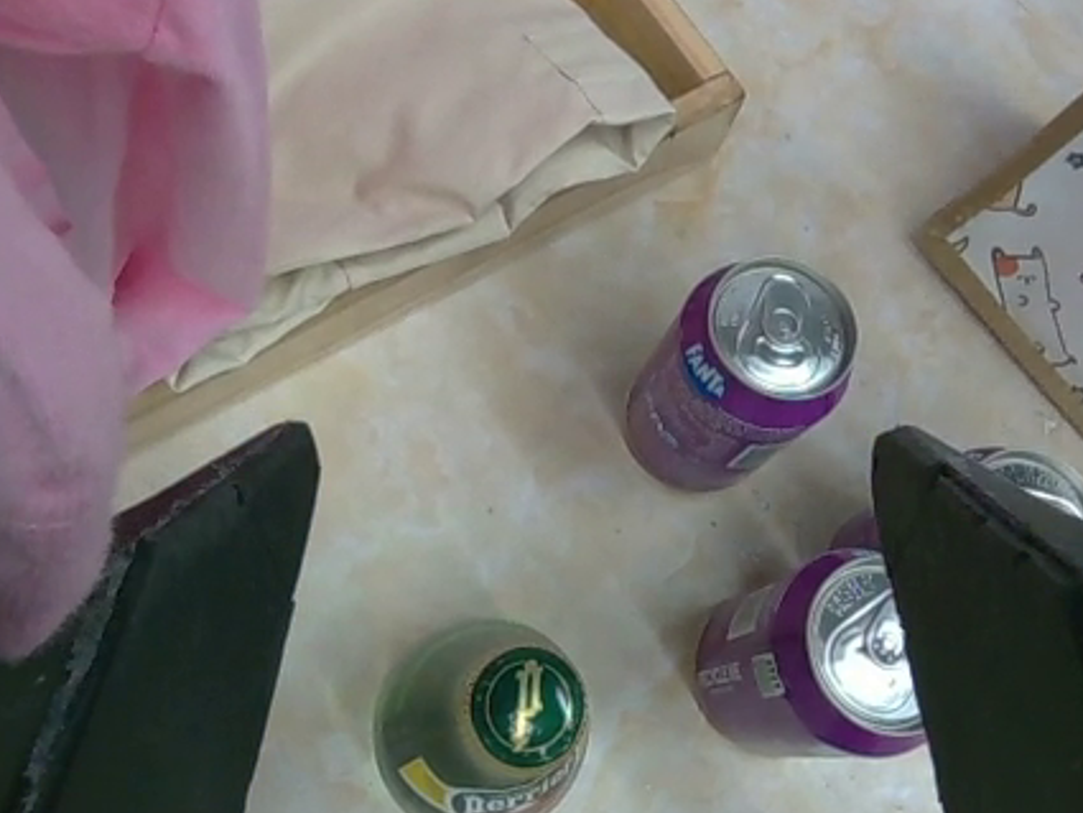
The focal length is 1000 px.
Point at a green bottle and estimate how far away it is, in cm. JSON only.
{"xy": [482, 712], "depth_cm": 21.1}
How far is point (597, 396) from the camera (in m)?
0.45
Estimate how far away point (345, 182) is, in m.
0.39
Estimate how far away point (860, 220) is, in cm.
50.9
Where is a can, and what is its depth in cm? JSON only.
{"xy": [747, 368], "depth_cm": 33.8}
